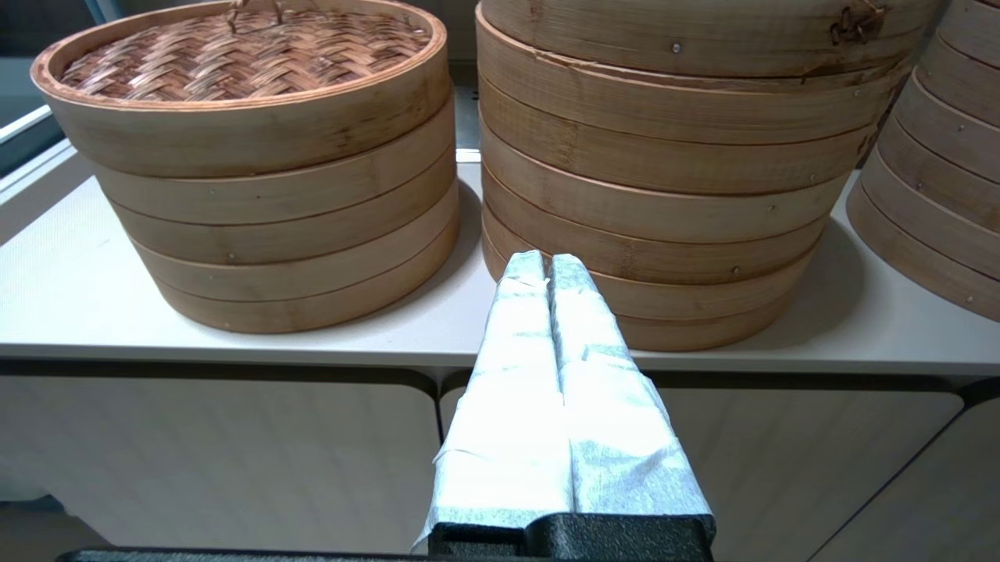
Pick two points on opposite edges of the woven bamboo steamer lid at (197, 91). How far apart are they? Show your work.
Actual size: about 24.0 cm
Opposite edges: (50, 106), (446, 67)
Apparent size = sqrt((446 - 50)^2 + (106 - 67)^2) = 398 px
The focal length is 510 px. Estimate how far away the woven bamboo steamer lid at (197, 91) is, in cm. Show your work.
Distance = focal length * actual size / apparent size = 510 * 24.0 / 398 = 30.8 cm
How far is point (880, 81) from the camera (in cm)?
26.5
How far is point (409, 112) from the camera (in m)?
0.33
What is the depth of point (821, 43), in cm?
23.9
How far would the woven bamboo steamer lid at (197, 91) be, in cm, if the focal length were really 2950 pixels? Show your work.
Distance = focal length * actual size / apparent size = 2950 * 24.0 / 398 = 177.9 cm
